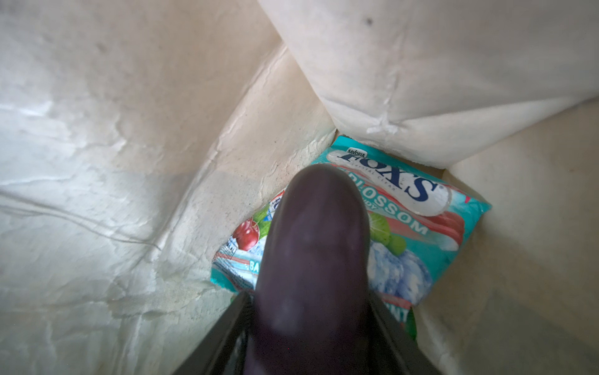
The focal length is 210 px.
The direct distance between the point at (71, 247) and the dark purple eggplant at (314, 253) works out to 3.8 inches.
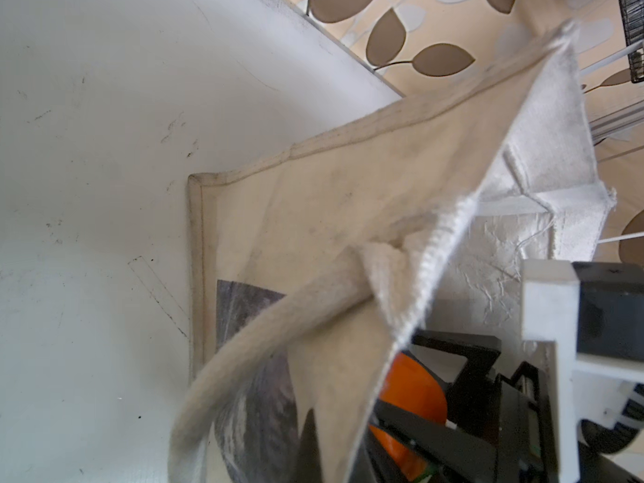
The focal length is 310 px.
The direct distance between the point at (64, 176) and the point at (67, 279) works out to 3.0 inches.
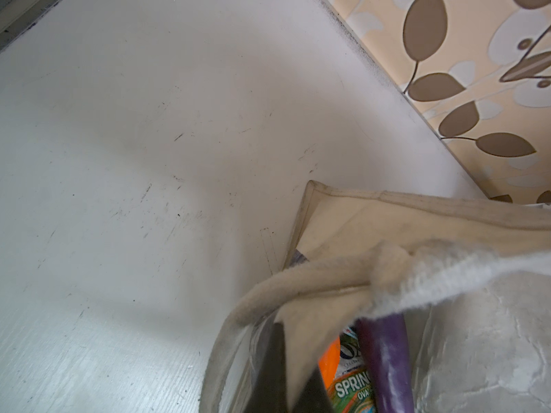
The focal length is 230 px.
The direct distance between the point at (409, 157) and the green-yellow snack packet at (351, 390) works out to 16.1 inches.
